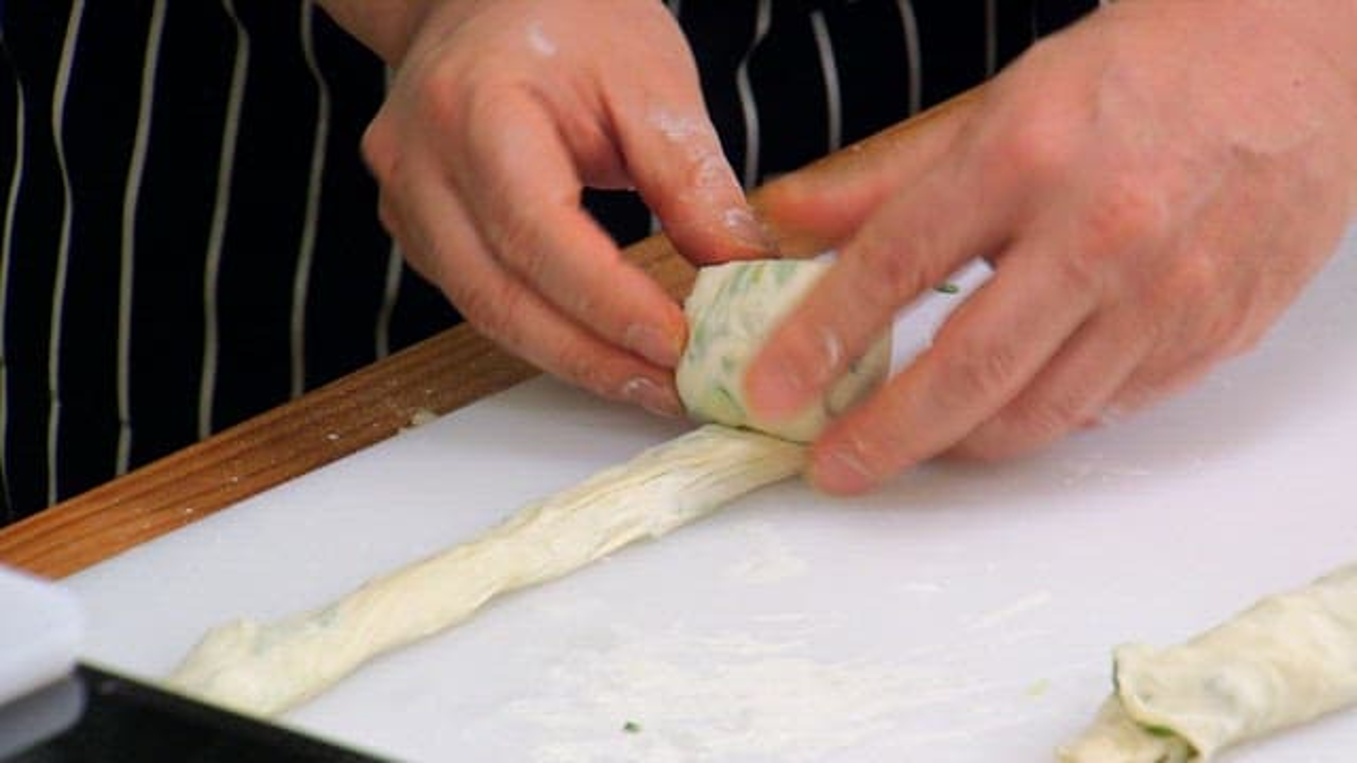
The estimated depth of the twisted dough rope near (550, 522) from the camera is 43.0 in.
